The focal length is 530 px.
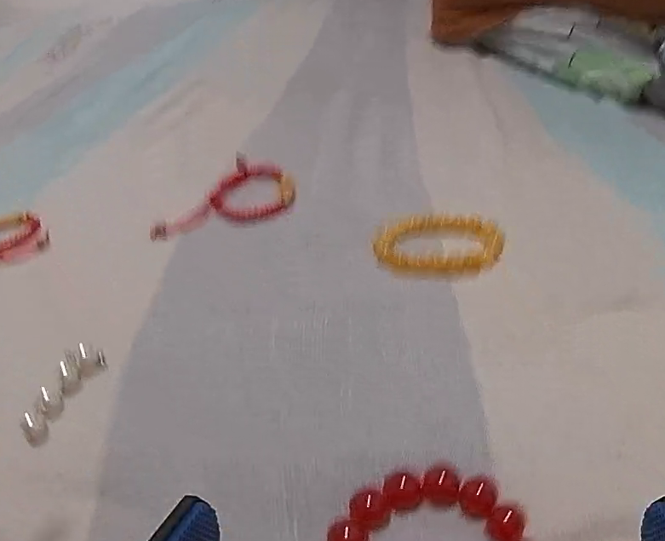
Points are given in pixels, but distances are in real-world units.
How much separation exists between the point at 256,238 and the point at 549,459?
198 mm

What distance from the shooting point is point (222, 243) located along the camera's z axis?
0.298m

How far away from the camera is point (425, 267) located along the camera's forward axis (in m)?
0.276

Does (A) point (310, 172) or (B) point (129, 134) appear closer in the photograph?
(A) point (310, 172)

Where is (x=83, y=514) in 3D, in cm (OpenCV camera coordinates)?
(-9.6, 8.3, 16.3)

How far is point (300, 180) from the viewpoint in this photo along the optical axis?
36.8 cm

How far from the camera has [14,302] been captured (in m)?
0.259

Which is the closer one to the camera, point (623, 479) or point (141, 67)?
point (623, 479)

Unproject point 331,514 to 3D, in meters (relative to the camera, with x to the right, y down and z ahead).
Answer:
(-0.002, 0.082, 0.165)

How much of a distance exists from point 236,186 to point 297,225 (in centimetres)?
7.1

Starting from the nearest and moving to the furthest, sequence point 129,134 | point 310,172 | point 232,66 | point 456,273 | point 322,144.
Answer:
point 456,273
point 310,172
point 322,144
point 129,134
point 232,66

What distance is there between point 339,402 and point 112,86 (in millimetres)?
624

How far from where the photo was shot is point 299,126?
18.54 inches

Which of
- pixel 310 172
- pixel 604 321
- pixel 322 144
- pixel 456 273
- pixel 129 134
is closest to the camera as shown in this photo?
pixel 604 321

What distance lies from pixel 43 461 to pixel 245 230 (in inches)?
6.80

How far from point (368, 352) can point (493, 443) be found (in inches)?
2.68

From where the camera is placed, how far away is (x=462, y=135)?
0.460 m

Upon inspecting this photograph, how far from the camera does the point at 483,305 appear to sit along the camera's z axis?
0.825ft

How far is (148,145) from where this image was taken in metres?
0.443

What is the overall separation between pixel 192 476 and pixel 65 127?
49.0cm

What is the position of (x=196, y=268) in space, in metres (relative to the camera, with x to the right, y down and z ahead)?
(-0.074, -0.003, 0.277)

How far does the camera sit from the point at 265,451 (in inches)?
7.34
